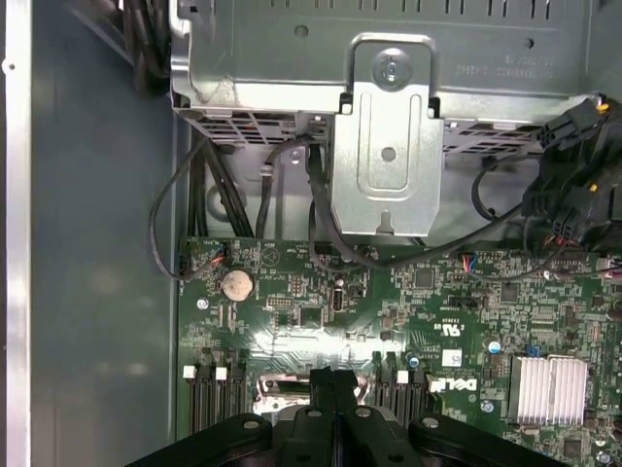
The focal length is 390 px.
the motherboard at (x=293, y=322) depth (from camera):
26 cm.
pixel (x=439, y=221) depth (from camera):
27 cm.
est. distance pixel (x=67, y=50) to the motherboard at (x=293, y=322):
19 cm.
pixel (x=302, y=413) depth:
11 cm.
